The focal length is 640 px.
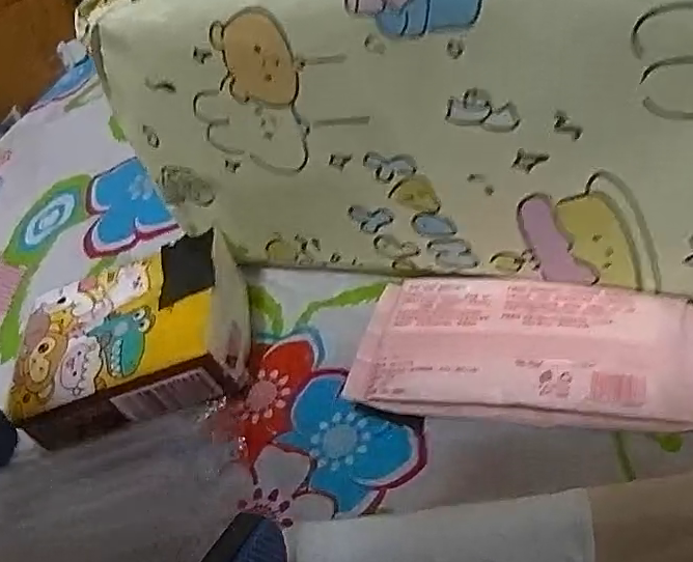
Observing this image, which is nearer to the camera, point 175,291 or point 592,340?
point 592,340

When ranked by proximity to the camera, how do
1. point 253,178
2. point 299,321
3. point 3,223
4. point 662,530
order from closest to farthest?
point 662,530 → point 253,178 → point 299,321 → point 3,223

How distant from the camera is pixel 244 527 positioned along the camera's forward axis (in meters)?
0.105

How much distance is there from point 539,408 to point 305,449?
6.0cm

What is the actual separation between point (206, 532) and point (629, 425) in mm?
107

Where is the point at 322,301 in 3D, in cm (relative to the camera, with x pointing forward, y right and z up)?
(19.2, -0.7, -0.6)

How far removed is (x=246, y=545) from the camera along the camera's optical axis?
99mm

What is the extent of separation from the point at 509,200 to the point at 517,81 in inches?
1.30

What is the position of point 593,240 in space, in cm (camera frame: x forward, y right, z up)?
(14.4, 5.8, 1.0)

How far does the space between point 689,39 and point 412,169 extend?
69 millimetres

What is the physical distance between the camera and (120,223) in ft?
0.863

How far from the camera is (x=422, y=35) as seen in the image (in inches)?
4.71

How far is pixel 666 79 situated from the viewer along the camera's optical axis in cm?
10.7

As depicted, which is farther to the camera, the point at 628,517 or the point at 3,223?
the point at 3,223

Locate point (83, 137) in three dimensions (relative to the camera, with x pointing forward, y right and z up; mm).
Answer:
(345, -157, 84)

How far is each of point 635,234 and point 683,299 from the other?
0.026 meters

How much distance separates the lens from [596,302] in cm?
15.2

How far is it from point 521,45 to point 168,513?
139mm

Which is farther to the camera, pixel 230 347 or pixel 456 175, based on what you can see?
pixel 230 347

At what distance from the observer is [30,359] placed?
0.179m

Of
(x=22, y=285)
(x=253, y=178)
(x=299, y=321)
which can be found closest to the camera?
(x=253, y=178)

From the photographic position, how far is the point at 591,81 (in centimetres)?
11.4

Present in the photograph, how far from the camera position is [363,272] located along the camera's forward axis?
194 mm
